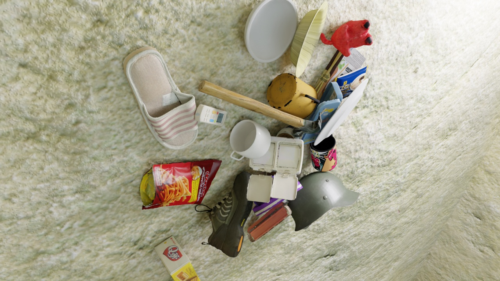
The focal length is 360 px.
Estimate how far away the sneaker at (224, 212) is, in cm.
102.6
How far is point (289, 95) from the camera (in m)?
0.87
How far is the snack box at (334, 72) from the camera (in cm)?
105.3
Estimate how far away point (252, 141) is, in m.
0.90
